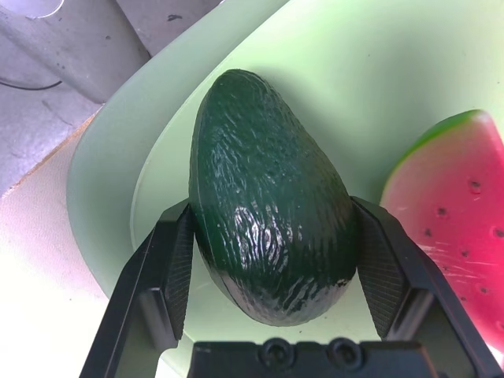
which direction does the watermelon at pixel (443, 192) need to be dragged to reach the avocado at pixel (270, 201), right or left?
Left.
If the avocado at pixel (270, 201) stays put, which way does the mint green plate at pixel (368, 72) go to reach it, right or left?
Left.
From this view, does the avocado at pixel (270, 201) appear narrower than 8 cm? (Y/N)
Y.
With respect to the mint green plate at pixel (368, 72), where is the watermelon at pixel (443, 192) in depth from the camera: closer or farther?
Closer.
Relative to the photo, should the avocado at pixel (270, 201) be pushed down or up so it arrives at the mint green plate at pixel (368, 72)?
Up.
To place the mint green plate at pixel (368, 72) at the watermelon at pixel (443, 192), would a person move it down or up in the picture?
Down.
